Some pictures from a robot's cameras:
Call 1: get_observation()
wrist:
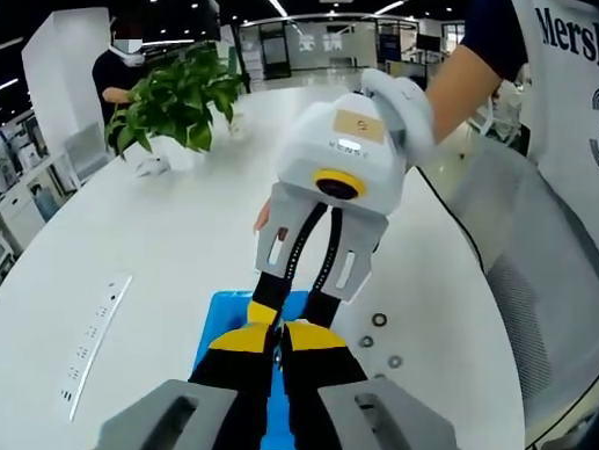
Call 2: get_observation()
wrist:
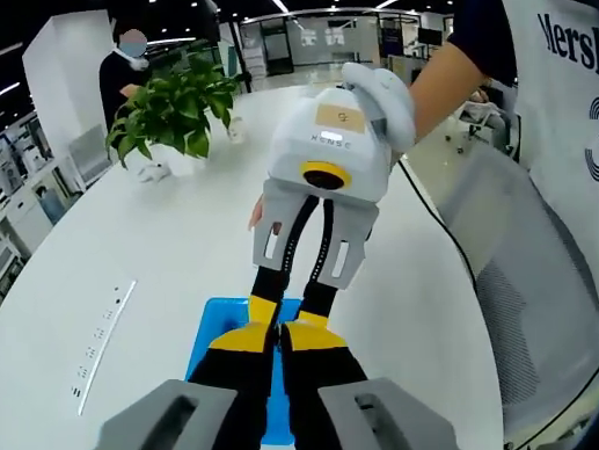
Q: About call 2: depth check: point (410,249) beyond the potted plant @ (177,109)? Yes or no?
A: No.
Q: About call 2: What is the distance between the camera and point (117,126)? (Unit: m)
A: Point (117,126) has a depth from the camera of 0.503 m.
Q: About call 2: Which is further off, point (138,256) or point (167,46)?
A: Of point (138,256) and point (167,46), the one farther from the camera is point (167,46).
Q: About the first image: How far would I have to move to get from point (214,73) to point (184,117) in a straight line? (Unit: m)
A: Taking depth into account, point (214,73) and point (184,117) are 0.152 m apart.
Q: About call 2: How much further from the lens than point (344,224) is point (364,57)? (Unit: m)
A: Subtracting the depth of point (344,224) from that of point (364,57) gives 5.039 m.
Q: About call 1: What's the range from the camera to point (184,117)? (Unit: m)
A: Point (184,117) lies at roughly 0.504 m from the camera.
